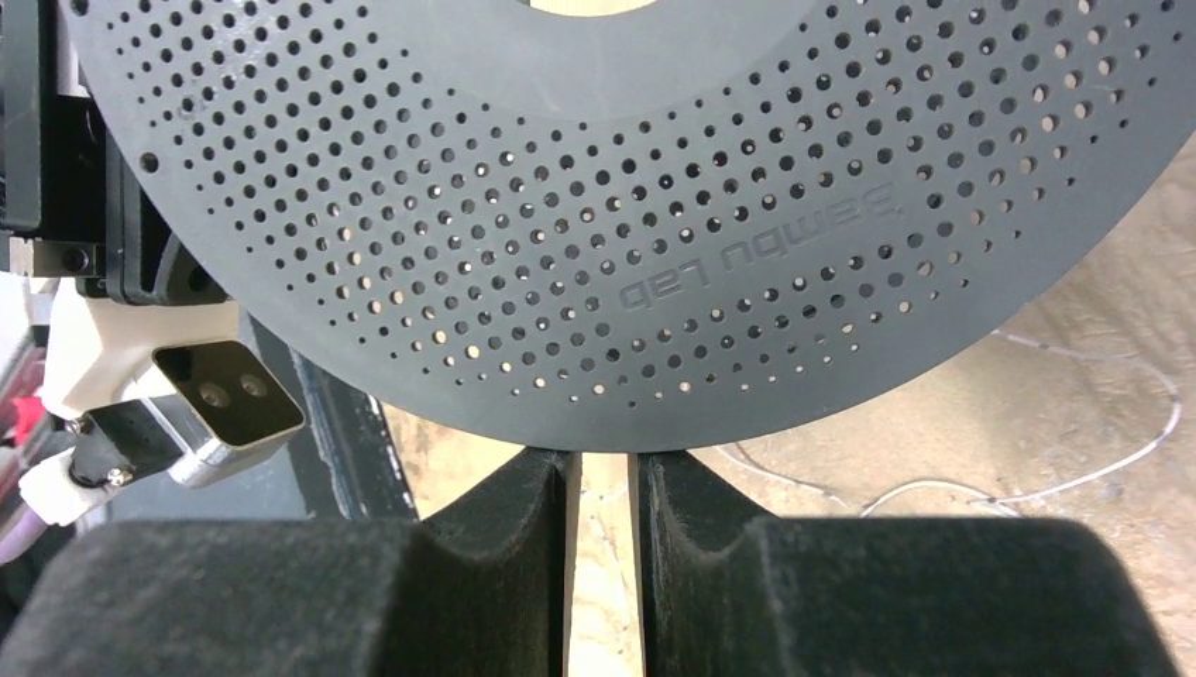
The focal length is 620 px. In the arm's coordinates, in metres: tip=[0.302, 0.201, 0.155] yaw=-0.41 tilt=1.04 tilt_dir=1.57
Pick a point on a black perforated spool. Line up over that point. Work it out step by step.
Black perforated spool: at (629, 232)
Where the gripper would land: (602, 410)
Gap right in the image ≈ 0.033 m
Gap up in the image ≈ 0.033 m
Image right, in the arm's axes = (cos(yaw), sin(yaw)) = (cos(-0.41), sin(-0.41)) = (0.917, -0.399)
Image up, in the arm's axes = (-sin(yaw), cos(yaw)) = (0.399, 0.917)
Move = gap right · image right + gap up · image up = 0.033 · (0.917, -0.399) + 0.033 · (0.399, 0.917) = (0.043, 0.017) m
Goal = tip + move = (0.302, 0.201) + (0.043, 0.017) = (0.345, 0.218) m
Length of the move = √(0.043² + 0.017²) = 0.046 m
Lined up to begin with (within 0.02 m)? 0.046 ≥ 0.02, so no
